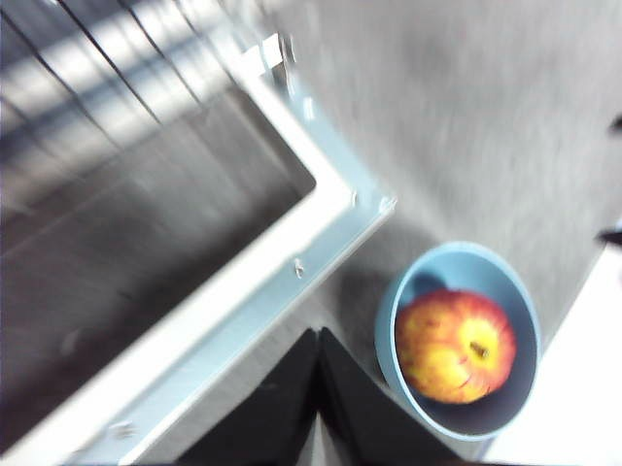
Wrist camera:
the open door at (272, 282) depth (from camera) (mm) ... 254
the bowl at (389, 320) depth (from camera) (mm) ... 270
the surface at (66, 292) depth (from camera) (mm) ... 250
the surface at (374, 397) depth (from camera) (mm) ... 82
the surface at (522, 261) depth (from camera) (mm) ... 397
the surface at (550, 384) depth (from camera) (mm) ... 377
